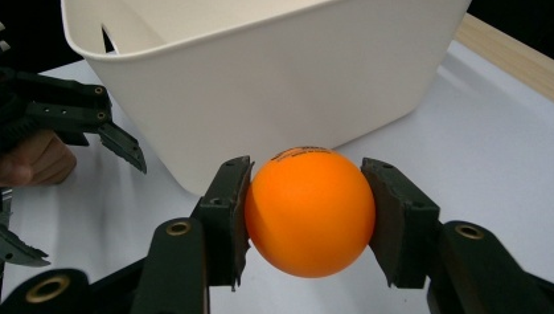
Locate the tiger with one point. tiger not found
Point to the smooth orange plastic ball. column 308, row 212
